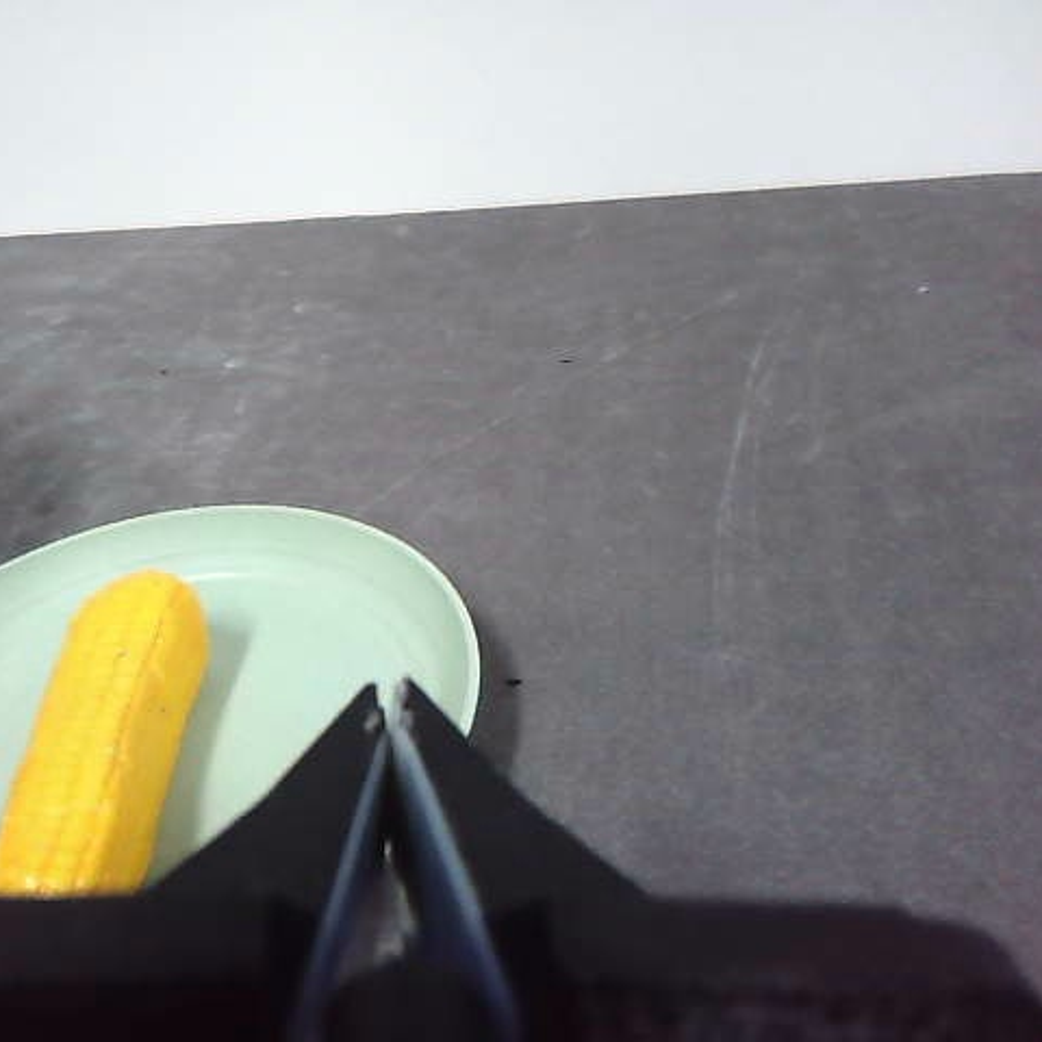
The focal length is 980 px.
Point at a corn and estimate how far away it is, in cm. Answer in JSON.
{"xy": [77, 834], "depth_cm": 23.4}
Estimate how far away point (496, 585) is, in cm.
35.6
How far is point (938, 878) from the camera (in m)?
0.24
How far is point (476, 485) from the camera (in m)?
0.42
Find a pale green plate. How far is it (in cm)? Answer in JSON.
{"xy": [322, 606], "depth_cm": 34.4}
